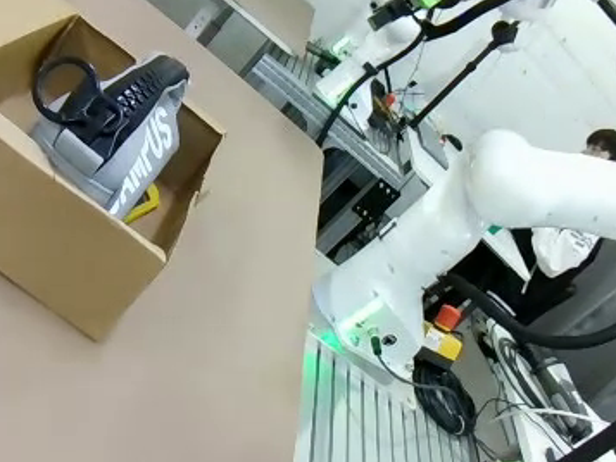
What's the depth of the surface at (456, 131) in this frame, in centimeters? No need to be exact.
356 centimeters
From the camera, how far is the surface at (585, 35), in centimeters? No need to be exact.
321 centimeters
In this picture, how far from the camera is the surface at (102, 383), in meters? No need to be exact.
0.38 meters
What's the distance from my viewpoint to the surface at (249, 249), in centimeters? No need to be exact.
63 centimeters
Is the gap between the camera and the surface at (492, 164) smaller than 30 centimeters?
No
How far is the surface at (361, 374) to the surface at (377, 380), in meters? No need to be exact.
0.03 meters
